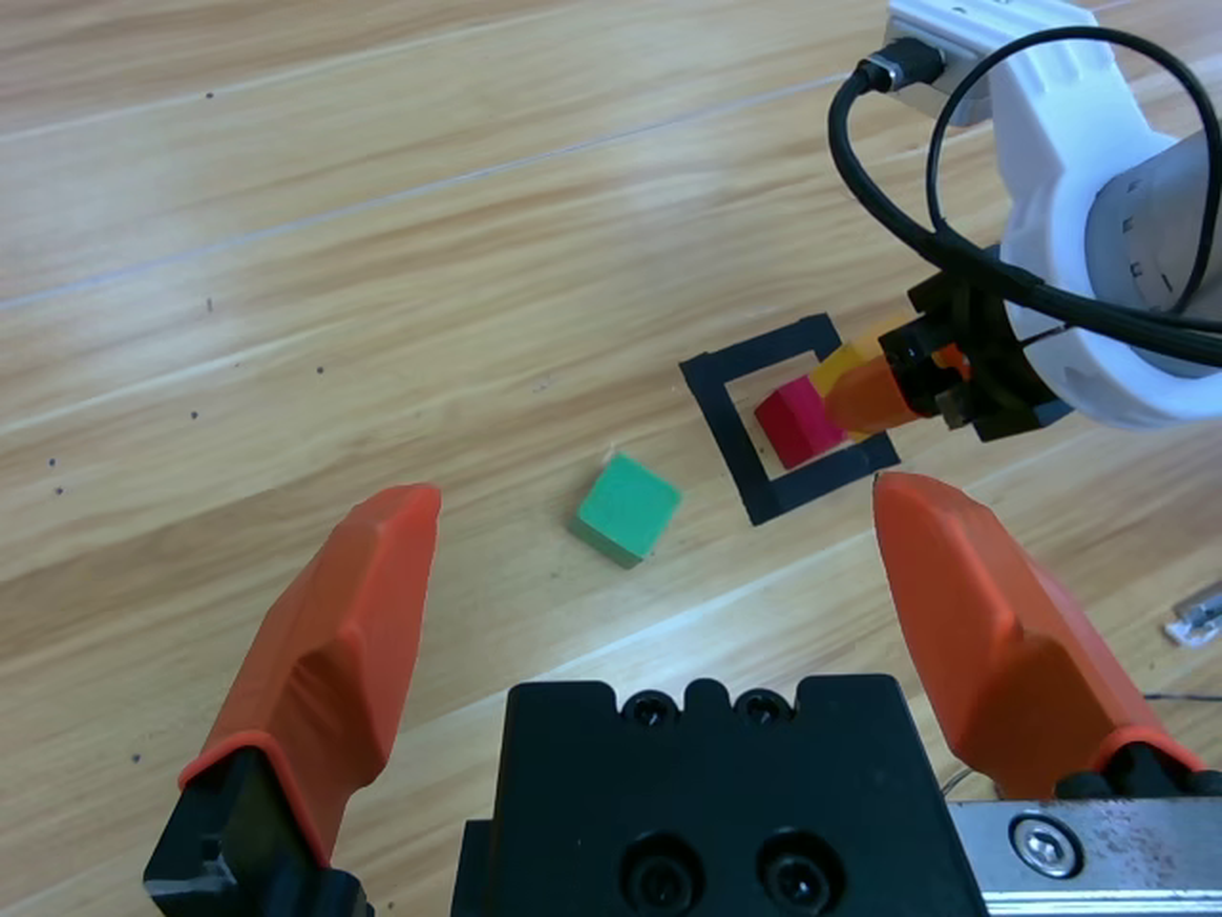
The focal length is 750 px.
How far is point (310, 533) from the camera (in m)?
0.382
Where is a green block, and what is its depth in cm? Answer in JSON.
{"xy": [621, 520], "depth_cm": 36.6}
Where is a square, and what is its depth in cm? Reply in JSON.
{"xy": [766, 497], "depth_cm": 42.4}
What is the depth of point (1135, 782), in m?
0.076
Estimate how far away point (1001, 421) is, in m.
0.277
